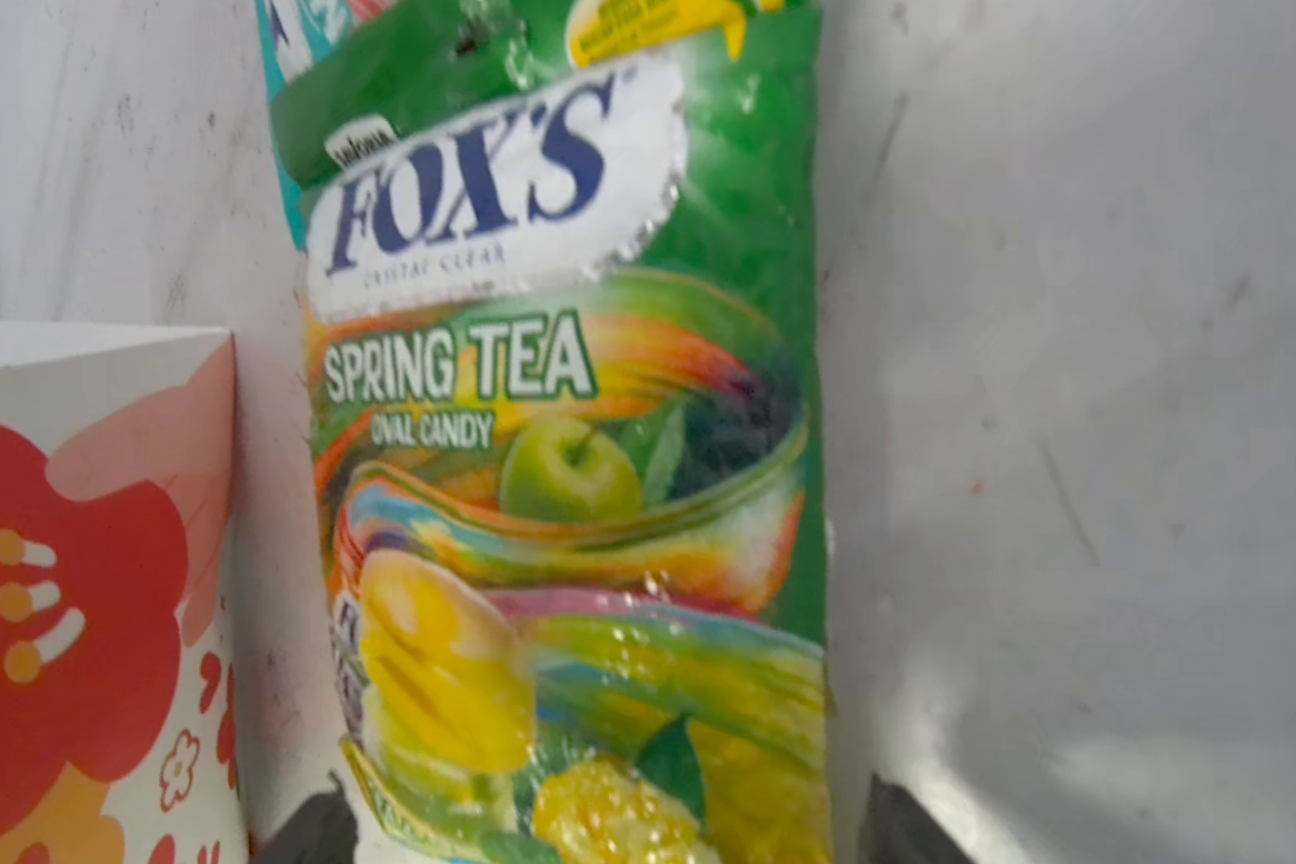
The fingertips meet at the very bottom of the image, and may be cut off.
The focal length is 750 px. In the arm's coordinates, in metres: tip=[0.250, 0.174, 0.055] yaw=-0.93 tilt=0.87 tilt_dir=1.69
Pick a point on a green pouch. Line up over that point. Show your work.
Green pouch: at (546, 148)
Going straight down, the gripper lands at: (670, 772)
Gap right in the image ≈ -0.021 m
Gap up in the image ≈ 0.084 m
Image right, in the arm's axes = (cos(yaw), sin(yaw)) = (cos(-0.93), sin(-0.93)) = (0.598, -0.802)
Image up, in the arm's axes = (-sin(yaw), cos(yaw)) = (0.802, 0.598)
Move = gap right * image right + gap up * image up = -0.021 * (0.598, -0.802) + 0.084 * (0.802, 0.598) = (0.055, 0.067) m
Goal = tip + move = (0.250, 0.174) + (0.055, 0.067) = (0.305, 0.241) m
Distance to move = sqrt(0.055^2 + 0.067^2) = 0.087 m
Lined up before moving (within 0.02 m)? 0.087 >= 0.02, so no
